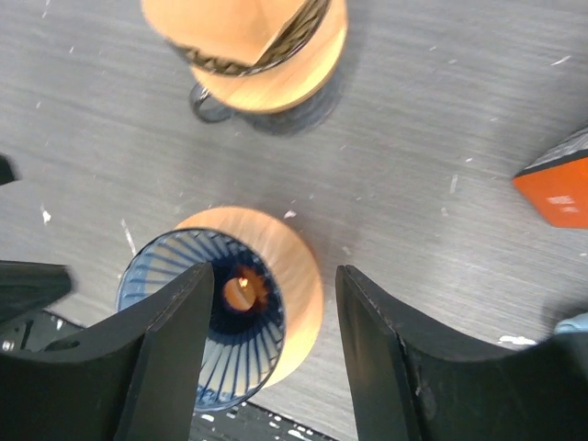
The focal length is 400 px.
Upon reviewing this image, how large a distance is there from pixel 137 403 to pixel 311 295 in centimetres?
17.8

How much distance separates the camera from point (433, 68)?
369mm

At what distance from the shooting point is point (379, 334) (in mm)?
87

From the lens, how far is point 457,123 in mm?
365

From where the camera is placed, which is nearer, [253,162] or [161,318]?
[161,318]

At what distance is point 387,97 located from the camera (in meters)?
0.376

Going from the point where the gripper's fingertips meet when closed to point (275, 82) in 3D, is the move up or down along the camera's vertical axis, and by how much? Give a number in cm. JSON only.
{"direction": "up", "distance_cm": 11.8}

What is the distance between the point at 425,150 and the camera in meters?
0.370

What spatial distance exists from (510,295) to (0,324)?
37.1cm

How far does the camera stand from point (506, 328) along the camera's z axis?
1.171ft

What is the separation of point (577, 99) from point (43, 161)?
0.537 metres

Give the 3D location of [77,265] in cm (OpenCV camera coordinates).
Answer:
(-24.1, 5.1, 43.1)

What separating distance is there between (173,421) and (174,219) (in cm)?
33.3

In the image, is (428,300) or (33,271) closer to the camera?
(33,271)

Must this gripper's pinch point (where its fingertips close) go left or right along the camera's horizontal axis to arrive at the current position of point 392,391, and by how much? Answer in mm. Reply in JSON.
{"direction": "right", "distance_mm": 28}

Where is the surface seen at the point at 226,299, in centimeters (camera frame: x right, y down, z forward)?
(-4.7, 5.5, 27.6)

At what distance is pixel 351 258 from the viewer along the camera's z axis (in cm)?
38.0

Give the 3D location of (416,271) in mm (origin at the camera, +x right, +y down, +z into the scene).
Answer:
(113, 47, 370)

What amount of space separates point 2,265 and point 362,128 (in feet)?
1.026

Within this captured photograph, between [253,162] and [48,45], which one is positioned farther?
[48,45]

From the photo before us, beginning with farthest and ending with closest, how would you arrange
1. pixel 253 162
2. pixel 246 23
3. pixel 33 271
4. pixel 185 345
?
pixel 253 162 → pixel 246 23 → pixel 33 271 → pixel 185 345

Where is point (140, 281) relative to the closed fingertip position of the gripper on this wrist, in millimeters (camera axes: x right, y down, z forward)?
(-77, 14, 67)

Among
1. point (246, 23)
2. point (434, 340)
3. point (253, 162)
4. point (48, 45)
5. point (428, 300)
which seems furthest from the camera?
point (48, 45)

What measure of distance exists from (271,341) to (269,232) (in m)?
0.068

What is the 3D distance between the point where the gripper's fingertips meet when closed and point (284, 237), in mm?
100

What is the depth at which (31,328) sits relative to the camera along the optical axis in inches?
17.19

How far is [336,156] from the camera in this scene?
0.383 meters
